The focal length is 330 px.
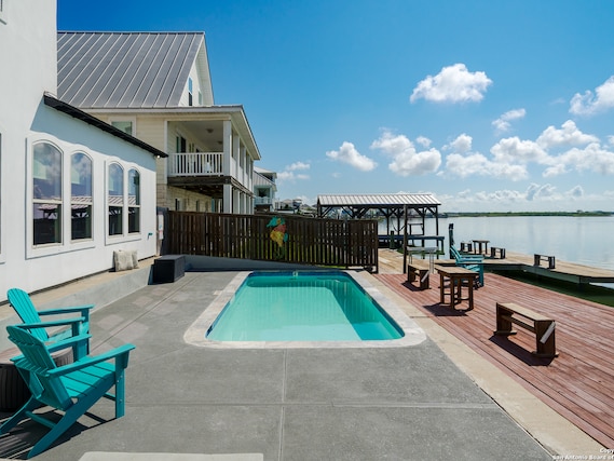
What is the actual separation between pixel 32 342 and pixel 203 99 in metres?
21.8

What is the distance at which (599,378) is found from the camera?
3741 millimetres

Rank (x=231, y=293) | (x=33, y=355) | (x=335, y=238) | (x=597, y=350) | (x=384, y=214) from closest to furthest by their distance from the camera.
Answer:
(x=33, y=355), (x=597, y=350), (x=231, y=293), (x=335, y=238), (x=384, y=214)

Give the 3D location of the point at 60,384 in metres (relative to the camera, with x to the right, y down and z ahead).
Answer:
(-1.86, 1.17, 2.46)

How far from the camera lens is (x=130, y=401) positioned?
10.2 feet

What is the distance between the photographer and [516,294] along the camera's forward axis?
806cm

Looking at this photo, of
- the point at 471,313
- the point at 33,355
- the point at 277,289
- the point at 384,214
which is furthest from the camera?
the point at 384,214

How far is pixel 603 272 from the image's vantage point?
12.7 metres

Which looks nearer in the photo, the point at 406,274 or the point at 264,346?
the point at 264,346

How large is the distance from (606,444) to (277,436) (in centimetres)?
256

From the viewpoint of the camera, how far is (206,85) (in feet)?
70.4

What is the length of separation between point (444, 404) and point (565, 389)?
1.43m

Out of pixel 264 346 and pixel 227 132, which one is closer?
pixel 264 346

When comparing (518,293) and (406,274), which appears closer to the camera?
(518,293)

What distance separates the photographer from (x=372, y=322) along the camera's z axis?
6760mm

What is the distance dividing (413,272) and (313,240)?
3910 mm

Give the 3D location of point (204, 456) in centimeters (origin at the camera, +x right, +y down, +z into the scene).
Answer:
(-75, 165, 240)

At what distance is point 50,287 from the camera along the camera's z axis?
596 centimetres

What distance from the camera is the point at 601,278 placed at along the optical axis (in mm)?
11871

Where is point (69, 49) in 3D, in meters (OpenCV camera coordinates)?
(-12.76, -9.74, 17.50)

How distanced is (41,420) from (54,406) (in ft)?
1.09

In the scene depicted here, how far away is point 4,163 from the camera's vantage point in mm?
4858

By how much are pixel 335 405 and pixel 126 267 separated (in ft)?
23.8
